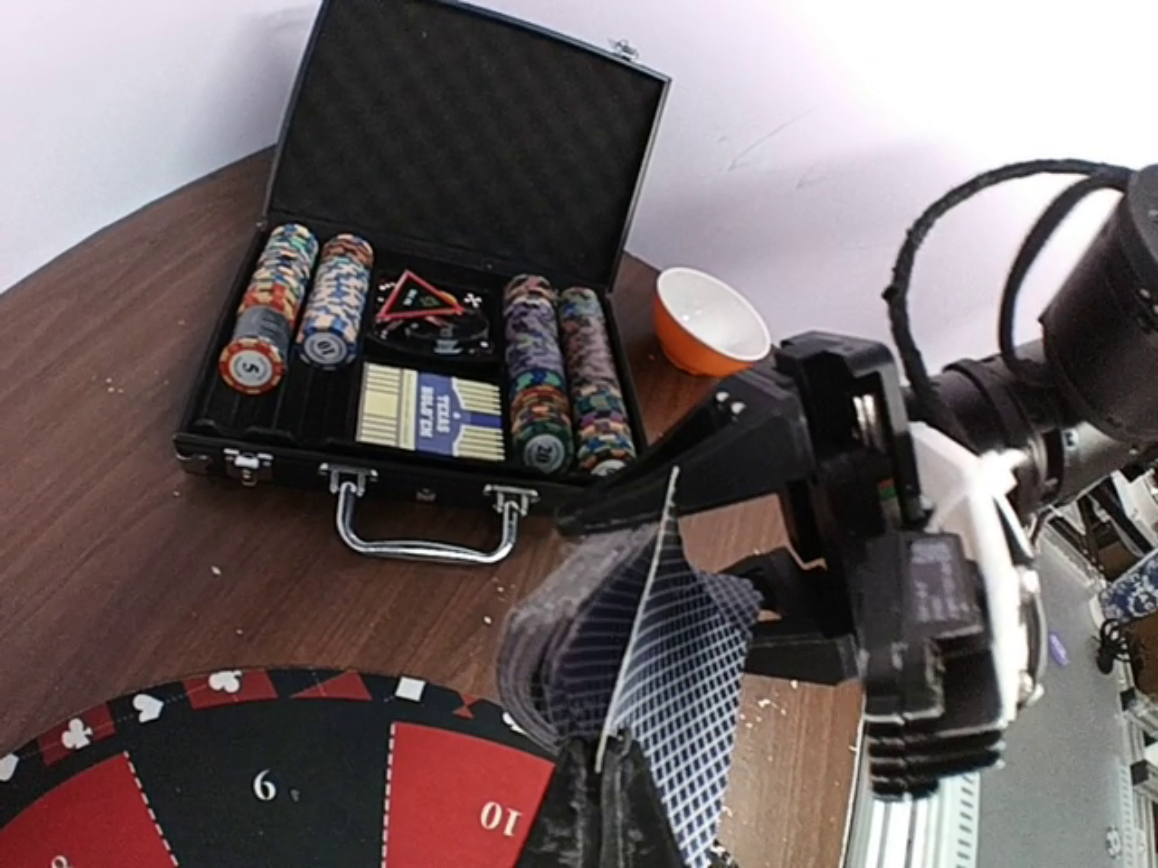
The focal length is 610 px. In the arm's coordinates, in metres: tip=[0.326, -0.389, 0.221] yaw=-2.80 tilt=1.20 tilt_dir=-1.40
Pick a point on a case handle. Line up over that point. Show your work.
Case handle: at (348, 480)
Where the gripper would land: (428, 840)
Error right in the picture ≈ -0.074 m
Error up in the picture ≈ 0.172 m
Picture right, in the arm's axes = (cos(yaw), sin(yaw)) = (cos(-2.80), sin(-2.80)) = (-0.942, -0.335)
Picture up, in the arm's axes = (-sin(yaw), cos(yaw)) = (0.335, -0.942)
Move = error right * picture right + error up * picture up = -0.074 * (-0.942, -0.335) + 0.172 * (0.335, -0.942) = (0.127, -0.137) m
Goal = tip + move = (0.326, -0.389) + (0.127, -0.137) = (0.453, -0.526) m
Distance to move = sqrt(0.127^2 + (-0.137)^2) = 0.187 m
Lined up before the move (within 0.02 m)? 0.187 >= 0.02, so no
